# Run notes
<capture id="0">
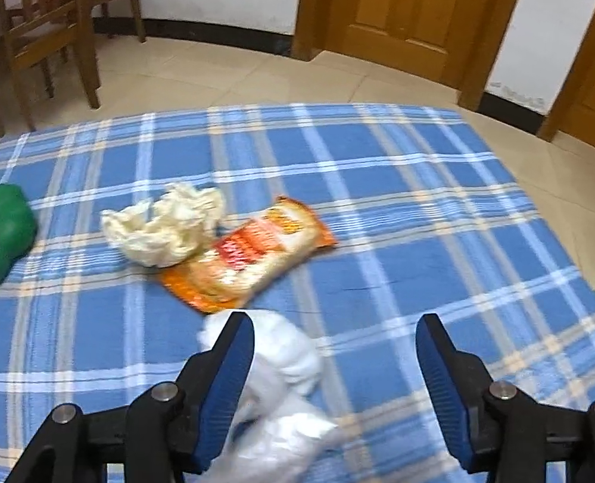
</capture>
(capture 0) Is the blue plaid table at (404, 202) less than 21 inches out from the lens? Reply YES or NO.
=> YES
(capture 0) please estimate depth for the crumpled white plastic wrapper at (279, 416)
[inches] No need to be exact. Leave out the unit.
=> 6
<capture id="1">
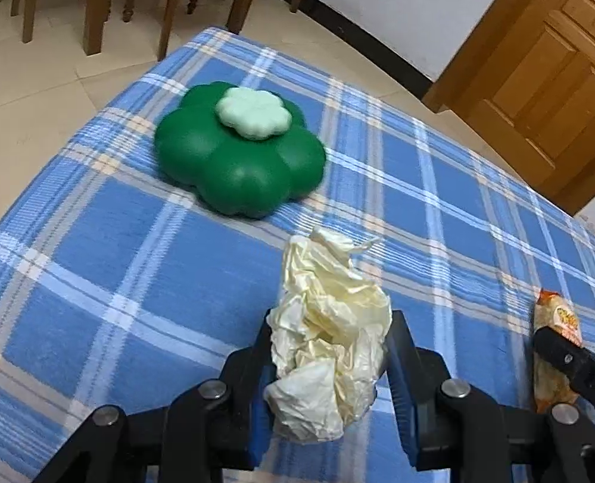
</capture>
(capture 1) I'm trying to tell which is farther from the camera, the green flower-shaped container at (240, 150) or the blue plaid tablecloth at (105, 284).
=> green flower-shaped container
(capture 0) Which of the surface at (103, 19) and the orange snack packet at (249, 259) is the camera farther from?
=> surface at (103, 19)
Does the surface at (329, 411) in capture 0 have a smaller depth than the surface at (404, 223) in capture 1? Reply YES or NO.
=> YES
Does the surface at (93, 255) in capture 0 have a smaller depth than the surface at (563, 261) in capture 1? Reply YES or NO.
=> YES
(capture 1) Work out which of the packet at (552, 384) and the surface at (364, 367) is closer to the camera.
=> surface at (364, 367)
